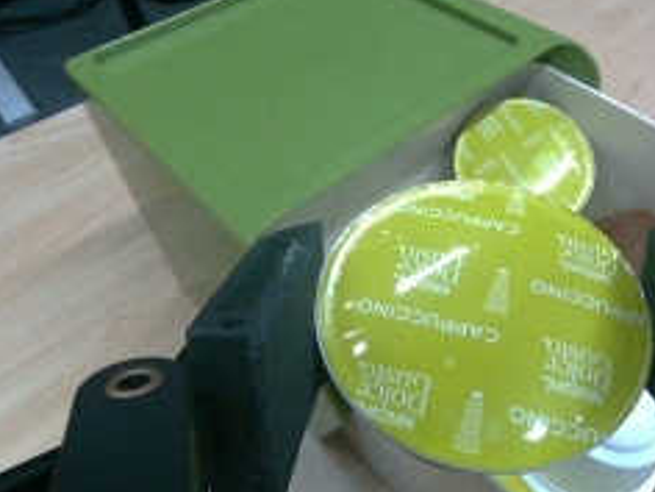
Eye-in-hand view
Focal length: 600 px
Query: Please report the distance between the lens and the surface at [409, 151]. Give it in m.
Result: 0.215
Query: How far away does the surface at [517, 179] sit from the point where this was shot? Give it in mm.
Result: 215
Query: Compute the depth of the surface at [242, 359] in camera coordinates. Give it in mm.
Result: 71
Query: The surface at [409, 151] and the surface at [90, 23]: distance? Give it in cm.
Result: 181.7
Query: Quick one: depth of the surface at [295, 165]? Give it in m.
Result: 0.186
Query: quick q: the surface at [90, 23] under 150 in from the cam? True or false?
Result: true
